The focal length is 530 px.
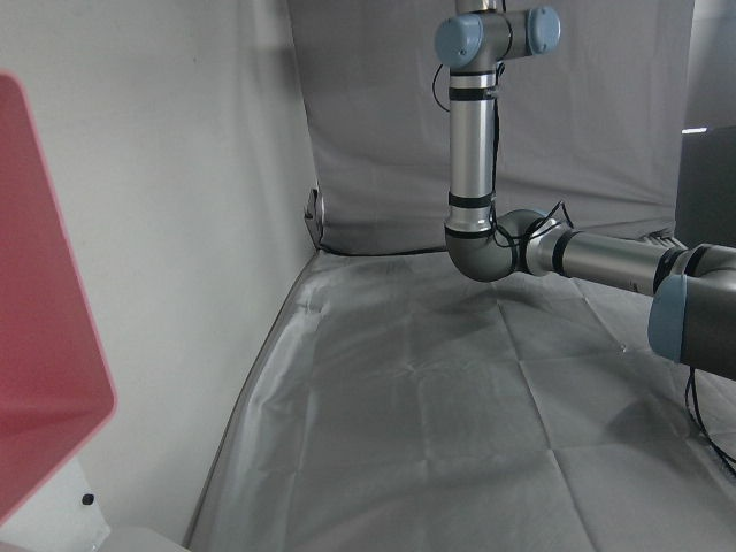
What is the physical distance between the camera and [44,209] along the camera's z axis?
34.2 cm

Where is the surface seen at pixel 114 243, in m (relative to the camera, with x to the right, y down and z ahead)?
(-0.269, -0.034, 0.561)

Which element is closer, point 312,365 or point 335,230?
point 312,365

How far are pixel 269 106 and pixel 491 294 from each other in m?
0.612

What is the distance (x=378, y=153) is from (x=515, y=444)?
0.847 m

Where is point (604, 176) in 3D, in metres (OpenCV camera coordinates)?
(0.589, -0.248, 1.335)

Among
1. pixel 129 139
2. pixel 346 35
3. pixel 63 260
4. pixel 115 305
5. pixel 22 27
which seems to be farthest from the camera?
pixel 346 35

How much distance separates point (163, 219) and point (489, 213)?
0.549 metres

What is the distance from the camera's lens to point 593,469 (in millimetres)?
710

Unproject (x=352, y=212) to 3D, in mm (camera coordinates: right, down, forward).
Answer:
(-46, -170, 1431)

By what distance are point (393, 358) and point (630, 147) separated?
0.831 meters

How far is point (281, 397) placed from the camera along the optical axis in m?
0.878

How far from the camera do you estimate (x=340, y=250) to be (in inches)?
55.39

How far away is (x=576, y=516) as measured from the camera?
0.647 metres

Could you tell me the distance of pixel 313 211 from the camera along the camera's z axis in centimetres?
132.6

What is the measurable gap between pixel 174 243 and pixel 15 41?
0.283 meters

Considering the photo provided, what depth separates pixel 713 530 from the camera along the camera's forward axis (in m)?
0.619

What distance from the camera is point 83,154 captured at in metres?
0.523

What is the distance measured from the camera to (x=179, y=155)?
71.0cm

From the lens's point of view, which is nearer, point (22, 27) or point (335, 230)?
point (22, 27)

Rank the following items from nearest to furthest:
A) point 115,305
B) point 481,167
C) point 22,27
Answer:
point 22,27 → point 115,305 → point 481,167

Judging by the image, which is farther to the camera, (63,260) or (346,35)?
(346,35)

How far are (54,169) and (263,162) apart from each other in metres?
0.566
